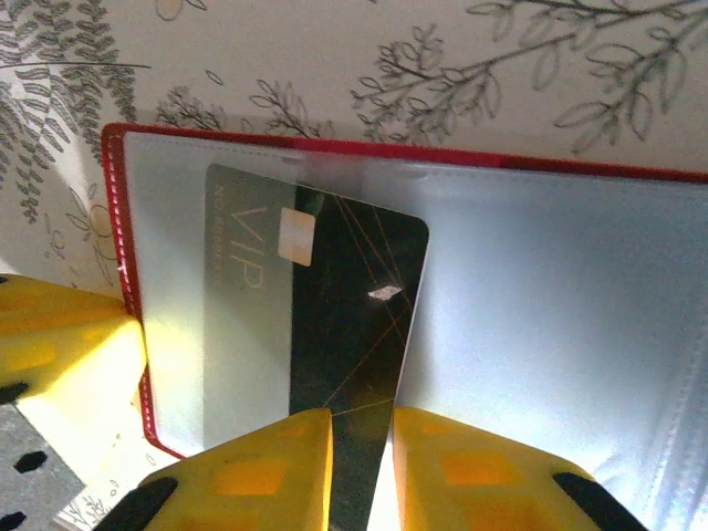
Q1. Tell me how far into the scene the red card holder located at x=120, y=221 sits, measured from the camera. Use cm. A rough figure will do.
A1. Approx. 12 centimetres.

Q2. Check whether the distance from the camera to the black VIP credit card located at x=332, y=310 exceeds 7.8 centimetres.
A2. Yes.

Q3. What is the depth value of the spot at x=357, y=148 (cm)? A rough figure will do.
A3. Approx. 9 centimetres.

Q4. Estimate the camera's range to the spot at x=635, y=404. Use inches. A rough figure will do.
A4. Approx. 3 inches.

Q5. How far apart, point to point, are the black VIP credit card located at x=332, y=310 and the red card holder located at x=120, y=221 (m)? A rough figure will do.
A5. Approx. 0.07 metres.

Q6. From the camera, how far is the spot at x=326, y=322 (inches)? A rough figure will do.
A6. Approx. 4 inches.

